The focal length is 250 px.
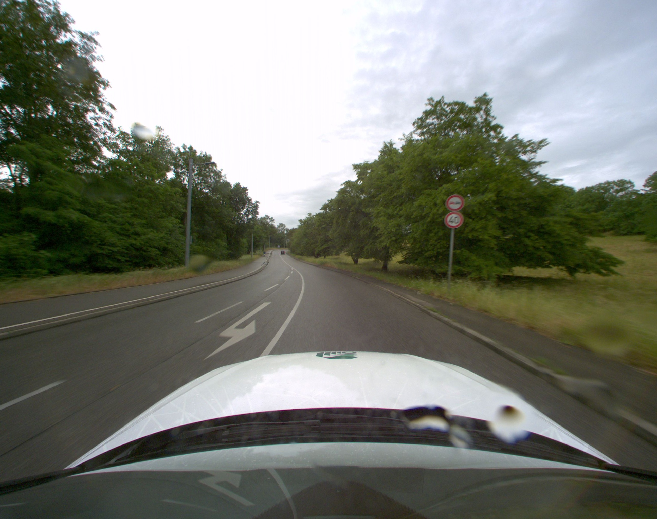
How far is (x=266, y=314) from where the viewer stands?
677 cm

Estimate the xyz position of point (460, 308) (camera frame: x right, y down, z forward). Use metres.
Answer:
(3.53, 1.39, 6.82)

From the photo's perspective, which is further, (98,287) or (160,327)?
(98,287)

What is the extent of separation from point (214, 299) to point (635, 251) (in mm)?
47787

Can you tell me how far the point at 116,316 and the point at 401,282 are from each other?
11.7 meters

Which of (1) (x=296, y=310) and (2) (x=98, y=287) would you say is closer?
(1) (x=296, y=310)

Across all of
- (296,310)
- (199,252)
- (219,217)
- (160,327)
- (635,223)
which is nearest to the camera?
(160,327)

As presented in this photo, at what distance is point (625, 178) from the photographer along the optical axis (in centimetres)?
6289

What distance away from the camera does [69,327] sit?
19.7 ft

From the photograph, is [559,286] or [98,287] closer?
[98,287]

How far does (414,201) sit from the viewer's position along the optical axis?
14.8 metres

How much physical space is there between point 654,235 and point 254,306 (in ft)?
154

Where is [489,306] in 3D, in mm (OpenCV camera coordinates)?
(3992, 1211, 6289)

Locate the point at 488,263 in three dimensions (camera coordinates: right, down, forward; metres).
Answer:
(6.77, 0.24, 10.74)

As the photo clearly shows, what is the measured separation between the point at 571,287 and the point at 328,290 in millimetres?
11833

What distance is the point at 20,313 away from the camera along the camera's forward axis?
21.4 ft

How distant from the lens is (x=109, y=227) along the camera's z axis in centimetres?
1401

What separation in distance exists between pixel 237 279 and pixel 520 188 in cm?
1792

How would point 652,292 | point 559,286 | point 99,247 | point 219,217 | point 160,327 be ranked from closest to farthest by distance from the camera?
point 160,327
point 652,292
point 559,286
point 99,247
point 219,217

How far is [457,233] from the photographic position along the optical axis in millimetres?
12037

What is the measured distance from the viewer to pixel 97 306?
309 inches

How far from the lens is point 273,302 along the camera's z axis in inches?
344

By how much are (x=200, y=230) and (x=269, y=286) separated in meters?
24.3
